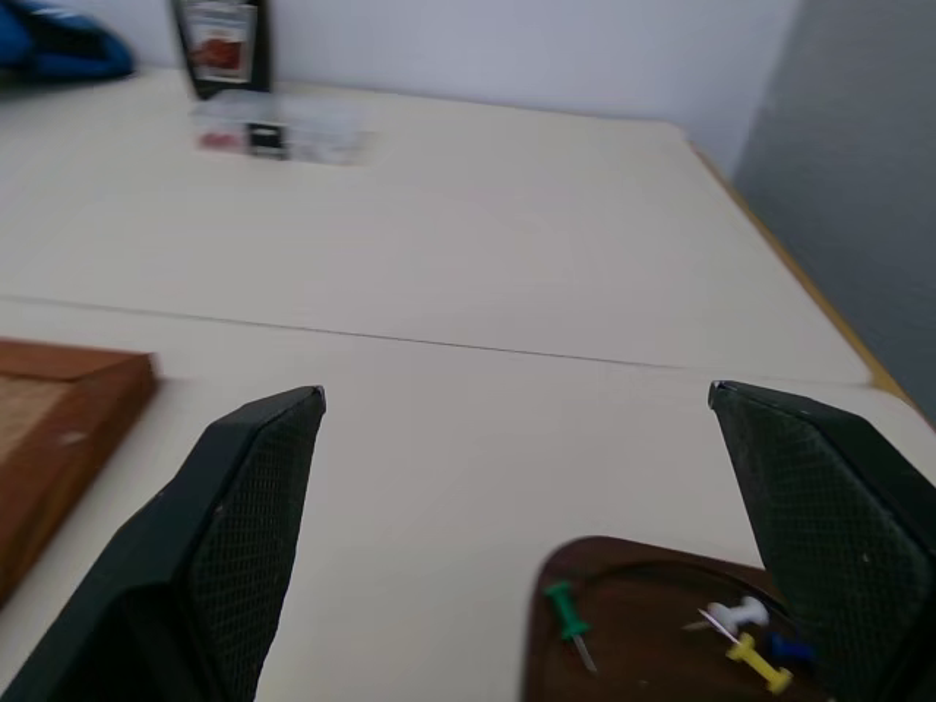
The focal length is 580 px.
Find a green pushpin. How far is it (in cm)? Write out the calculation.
Position in the image: (560, 593)
Edge pixels: (557, 584), (591, 671)
Size in the image = √((591 − 557)² + (671 − 584)²) = 93 px
Real size ≈ 2.9 cm
Distance = focal length × real size / size in the image = 580 × 2.9 / 93 = 18.1 cm
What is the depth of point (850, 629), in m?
0.066
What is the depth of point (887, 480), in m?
0.065
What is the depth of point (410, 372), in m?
0.285
